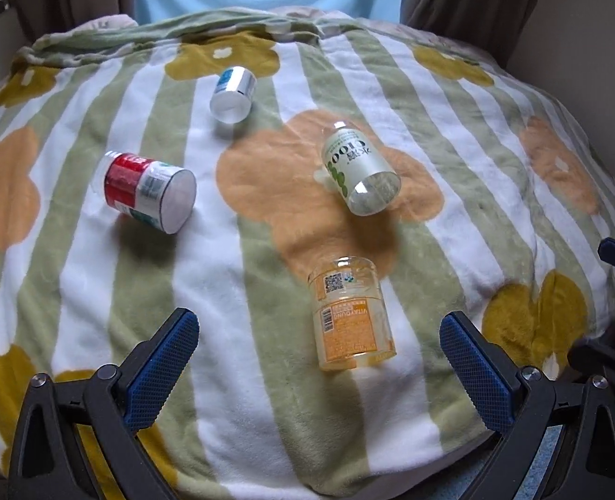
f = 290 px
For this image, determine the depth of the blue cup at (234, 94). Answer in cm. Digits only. 35.3
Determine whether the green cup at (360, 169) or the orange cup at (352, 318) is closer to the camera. orange cup
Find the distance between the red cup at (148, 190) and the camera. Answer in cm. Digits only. 24.0
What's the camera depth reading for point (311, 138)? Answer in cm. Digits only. 38.8
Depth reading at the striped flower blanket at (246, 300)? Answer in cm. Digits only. 25.4
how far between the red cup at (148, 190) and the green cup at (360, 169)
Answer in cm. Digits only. 21.2
